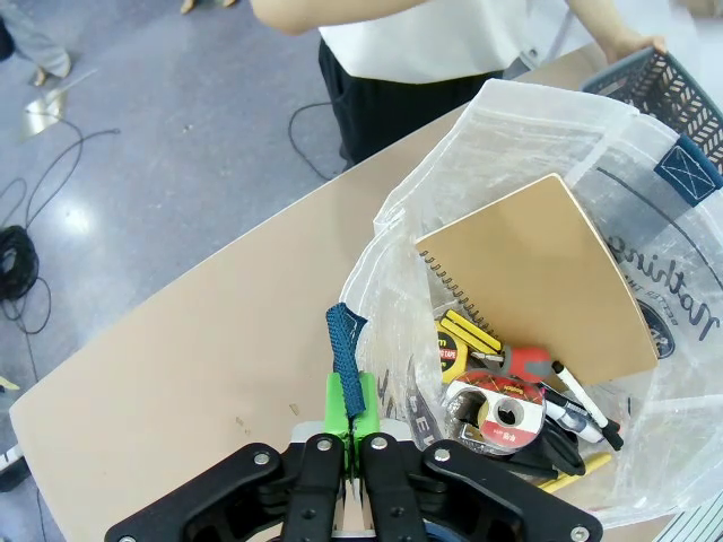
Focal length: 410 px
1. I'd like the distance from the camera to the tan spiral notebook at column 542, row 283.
26.8 cm
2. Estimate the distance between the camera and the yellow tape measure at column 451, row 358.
31.3 cm
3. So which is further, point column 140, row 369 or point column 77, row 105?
point column 77, row 105
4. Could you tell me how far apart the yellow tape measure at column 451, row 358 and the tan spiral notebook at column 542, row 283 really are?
9.3 cm
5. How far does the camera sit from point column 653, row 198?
19.9 cm
